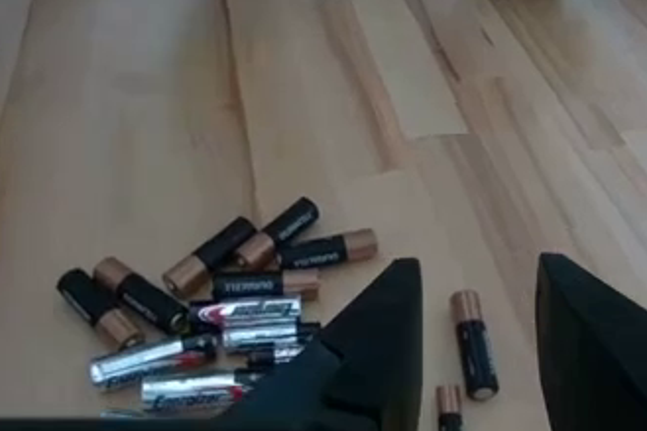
Query: If a reach ended at the Duracell battery @ (95, 304) instead of the black-and-copper battery @ (209, 258), which way must the arm go to fix it, left or right?
Result: right
Query: Which side edge of the image, right or left, would the Duracell battery @ (95, 304) reach first if pushed sideways along the shortest route out?
Result: left
